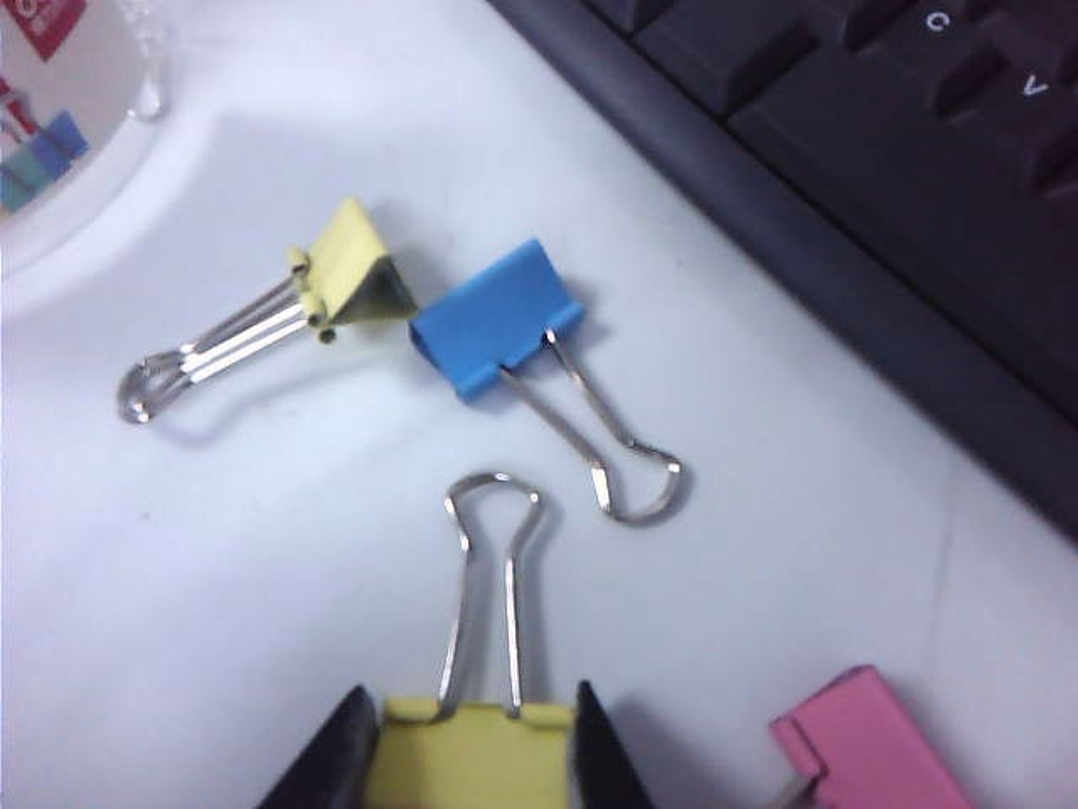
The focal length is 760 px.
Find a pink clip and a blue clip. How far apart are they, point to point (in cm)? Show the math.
Pink clip: pixel (851, 737), depth ≈ 9.9 cm
Blue clip: pixel (496, 321), depth ≈ 12.3 cm
Difference across the image ≈ 7.3 cm
Depth difference = 12.3 - 9.9 = 2.4 cm
Distance = sqrt(difference across the image^2 + depth difference^2) = sqrt(7.3^2 + 2.4^2) = 7.7 cm
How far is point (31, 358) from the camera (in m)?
0.127
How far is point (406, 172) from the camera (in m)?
0.144
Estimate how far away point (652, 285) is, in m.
0.135
